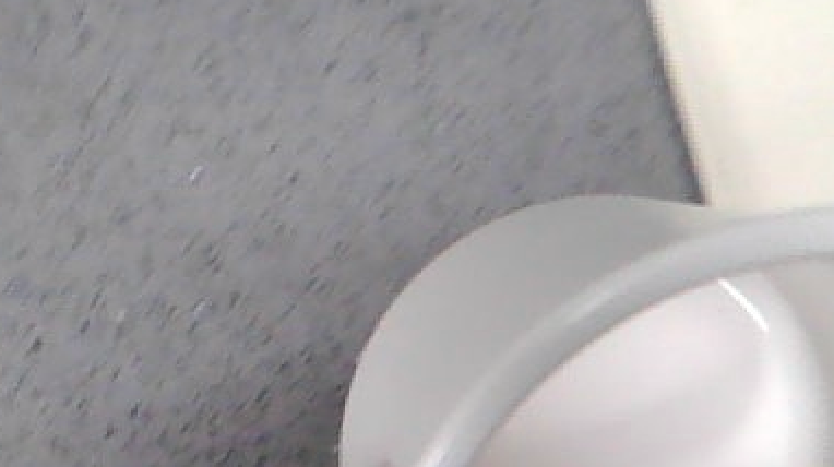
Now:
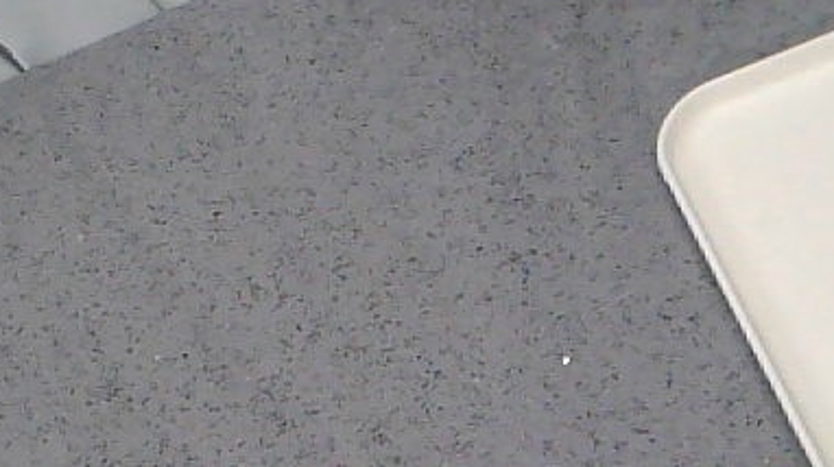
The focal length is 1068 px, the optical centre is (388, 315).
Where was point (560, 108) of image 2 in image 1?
out of view
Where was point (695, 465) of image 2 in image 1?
hidden
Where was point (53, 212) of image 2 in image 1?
out of view
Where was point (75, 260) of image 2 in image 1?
out of view
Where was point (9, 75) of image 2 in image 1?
out of view
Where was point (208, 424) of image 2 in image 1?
out of view
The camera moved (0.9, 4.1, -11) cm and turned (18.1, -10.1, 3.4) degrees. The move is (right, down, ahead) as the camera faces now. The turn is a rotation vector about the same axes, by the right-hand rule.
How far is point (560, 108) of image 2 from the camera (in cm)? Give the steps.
Same point in image 1: out of view, so can't triangulate
Depth ≈ 49.2 cm
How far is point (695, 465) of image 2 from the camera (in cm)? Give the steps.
Same point in image 1: hidden, so can't triangulate
Depth ≈ 39.1 cm
